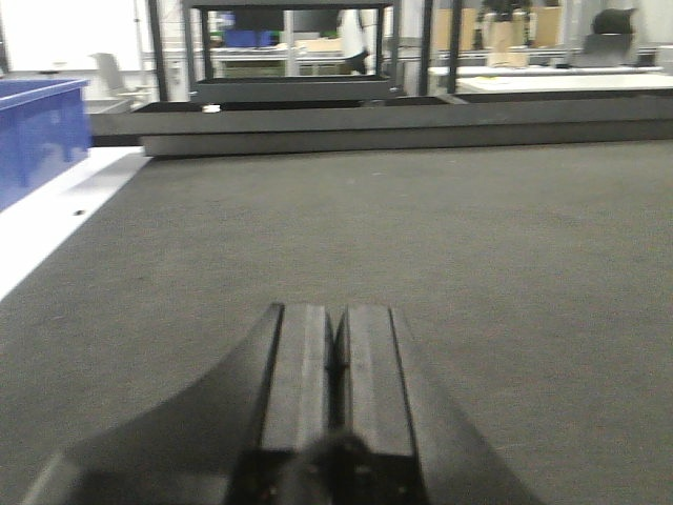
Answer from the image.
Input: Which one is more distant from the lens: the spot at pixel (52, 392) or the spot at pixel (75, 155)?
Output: The spot at pixel (75, 155)
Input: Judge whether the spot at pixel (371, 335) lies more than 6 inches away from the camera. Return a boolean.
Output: False
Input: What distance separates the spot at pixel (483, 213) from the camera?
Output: 26.1 inches
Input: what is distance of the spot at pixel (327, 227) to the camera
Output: 24.5 inches
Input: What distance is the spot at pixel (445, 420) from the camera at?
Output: 3.1 inches
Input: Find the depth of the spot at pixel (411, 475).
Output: 2.7 inches
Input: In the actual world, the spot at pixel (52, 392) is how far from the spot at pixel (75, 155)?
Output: 31.0 inches
